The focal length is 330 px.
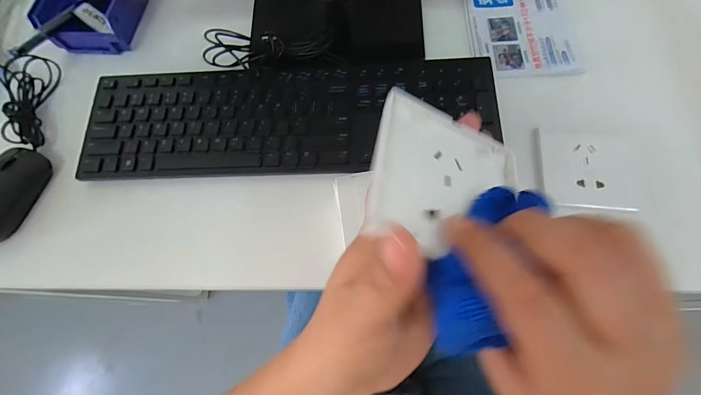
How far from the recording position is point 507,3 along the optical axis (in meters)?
0.398

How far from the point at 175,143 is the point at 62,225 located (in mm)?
162

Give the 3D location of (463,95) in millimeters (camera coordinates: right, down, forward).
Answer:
(117, -105, 338)

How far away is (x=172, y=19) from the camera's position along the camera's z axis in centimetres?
44.0

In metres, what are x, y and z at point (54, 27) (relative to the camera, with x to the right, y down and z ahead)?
(-0.356, -0.203, 0.394)

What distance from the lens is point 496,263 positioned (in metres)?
0.130

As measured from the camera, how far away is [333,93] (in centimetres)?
35.0

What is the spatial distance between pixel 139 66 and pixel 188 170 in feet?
0.649

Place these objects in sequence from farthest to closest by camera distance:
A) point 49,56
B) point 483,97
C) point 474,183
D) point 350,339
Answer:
point 49,56 → point 483,97 → point 474,183 → point 350,339

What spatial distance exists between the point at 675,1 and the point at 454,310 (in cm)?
49.4

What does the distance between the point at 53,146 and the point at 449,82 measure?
0.444m

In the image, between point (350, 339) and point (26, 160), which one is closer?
point (350, 339)

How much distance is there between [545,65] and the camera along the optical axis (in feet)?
1.196

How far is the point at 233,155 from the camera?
0.337 meters

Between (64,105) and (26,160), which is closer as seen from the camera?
(26,160)

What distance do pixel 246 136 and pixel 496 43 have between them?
30.3 cm

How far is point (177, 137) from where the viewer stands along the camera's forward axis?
0.345 meters

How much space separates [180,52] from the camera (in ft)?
1.496

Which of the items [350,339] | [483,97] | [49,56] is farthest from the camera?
[49,56]

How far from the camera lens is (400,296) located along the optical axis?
0.413 feet

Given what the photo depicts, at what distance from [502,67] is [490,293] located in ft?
1.066

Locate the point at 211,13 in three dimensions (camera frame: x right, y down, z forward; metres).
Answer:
(-0.199, -0.262, 0.469)

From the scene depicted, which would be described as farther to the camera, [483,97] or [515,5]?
[515,5]
